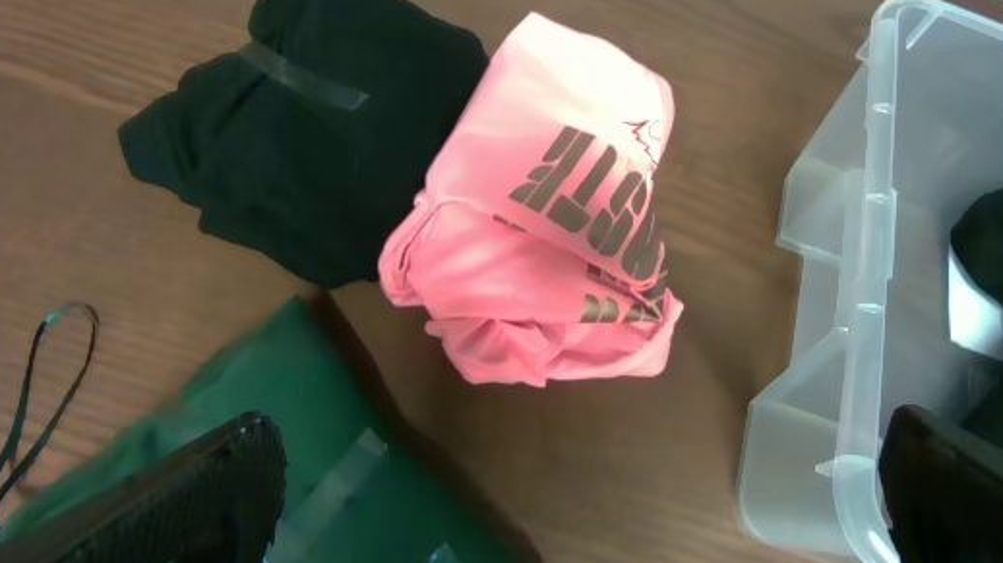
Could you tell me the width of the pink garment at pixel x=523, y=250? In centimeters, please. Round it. It's about 14 centimeters across.
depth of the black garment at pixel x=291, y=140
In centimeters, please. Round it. 31 centimeters, roughly.
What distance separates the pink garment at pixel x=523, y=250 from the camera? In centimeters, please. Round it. 31 centimeters or so.
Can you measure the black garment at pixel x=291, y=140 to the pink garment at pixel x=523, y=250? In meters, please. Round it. My estimate is 0.13 meters.
